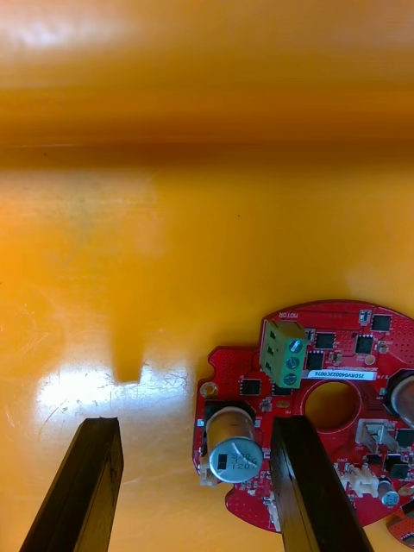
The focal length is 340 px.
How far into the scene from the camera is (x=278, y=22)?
84 millimetres

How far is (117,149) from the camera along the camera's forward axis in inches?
3.60

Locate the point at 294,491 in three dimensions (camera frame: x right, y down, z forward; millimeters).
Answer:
(23, 53, 79)

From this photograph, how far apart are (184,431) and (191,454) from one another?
0.012 m

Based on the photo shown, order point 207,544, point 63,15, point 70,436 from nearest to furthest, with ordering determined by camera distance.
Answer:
point 63,15 < point 70,436 < point 207,544

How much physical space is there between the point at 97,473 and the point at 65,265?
57 mm

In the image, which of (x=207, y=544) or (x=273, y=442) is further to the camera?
(x=207, y=544)

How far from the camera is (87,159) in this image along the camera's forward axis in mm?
92

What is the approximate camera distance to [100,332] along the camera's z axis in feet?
0.360

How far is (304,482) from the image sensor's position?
78 millimetres

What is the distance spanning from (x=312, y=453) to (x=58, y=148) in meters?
0.104

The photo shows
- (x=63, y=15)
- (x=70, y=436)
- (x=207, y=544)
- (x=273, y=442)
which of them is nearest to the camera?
(x=63, y=15)

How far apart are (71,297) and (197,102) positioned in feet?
0.223

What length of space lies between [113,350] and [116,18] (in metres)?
0.094

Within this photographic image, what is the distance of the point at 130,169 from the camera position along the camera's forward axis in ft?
0.305

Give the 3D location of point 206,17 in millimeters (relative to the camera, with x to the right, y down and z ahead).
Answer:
(2, -62, 83)

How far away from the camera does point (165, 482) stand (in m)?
0.135

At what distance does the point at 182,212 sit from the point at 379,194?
0.188ft

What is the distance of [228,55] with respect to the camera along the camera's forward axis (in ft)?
0.281

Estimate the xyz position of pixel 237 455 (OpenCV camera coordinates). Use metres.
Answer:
(0.011, 0.054, 0.097)

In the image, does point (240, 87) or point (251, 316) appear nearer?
point (240, 87)

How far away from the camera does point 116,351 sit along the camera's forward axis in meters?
0.112

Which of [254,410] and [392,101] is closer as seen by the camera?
[392,101]
